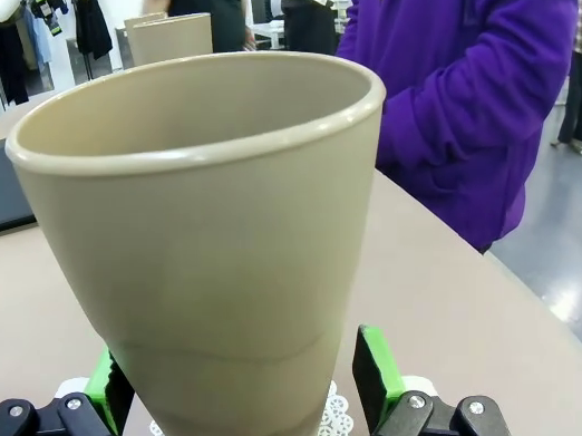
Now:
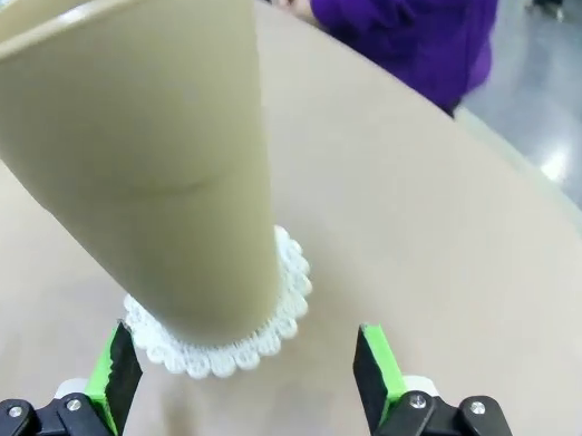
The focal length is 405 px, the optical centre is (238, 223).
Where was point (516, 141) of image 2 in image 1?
[533, 279]
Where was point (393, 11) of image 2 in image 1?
[441, 149]
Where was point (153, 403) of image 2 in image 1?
out of view
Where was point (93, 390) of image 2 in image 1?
on the gripper
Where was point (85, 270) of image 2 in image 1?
hidden
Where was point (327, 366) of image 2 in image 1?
out of view
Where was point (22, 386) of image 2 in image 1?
out of view
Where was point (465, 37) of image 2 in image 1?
[506, 179]
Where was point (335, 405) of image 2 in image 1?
out of view
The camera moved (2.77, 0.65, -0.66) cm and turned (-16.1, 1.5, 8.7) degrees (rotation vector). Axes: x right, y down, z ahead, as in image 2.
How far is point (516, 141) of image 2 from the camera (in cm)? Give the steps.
Match in image 1: (533, 279)
Lens distortion: too large to triangulate
Estimated depth ≈ 146.9 cm
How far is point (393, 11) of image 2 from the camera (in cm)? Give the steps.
Match in image 1: (441, 149)
Lens distortion: too large to triangulate
Estimated depth ≈ 41.3 cm
